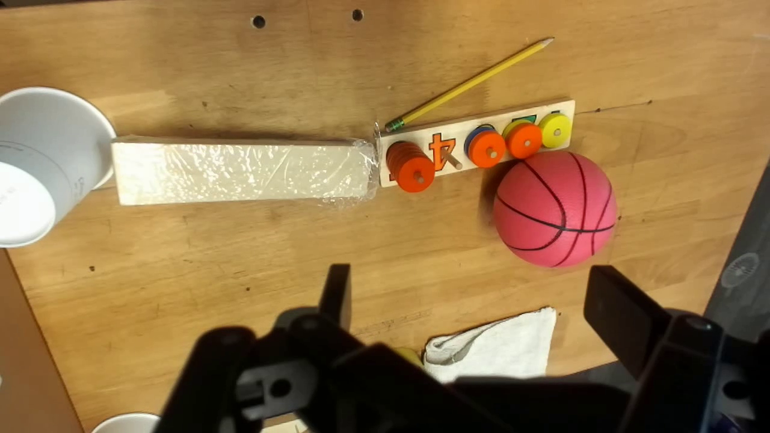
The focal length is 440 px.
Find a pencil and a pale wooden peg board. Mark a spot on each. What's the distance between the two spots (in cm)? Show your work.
Pencil: at (397, 124), depth ≈ 41.7 cm
Pale wooden peg board: at (453, 130), depth ≈ 43.0 cm
Difference across the image ≈ 5.5 cm
Depth difference = 43.0 - 41.7 = 1.3 cm
Straight-line distance = sqrt(difference across the image^2 + depth difference^2) = sqrt(5.5^2 + 1.3^2) = 5.7 cm
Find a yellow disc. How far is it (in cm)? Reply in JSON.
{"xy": [554, 124], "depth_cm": 45.2}
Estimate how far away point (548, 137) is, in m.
0.456
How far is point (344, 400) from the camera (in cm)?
9.4
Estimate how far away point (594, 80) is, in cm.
46.3
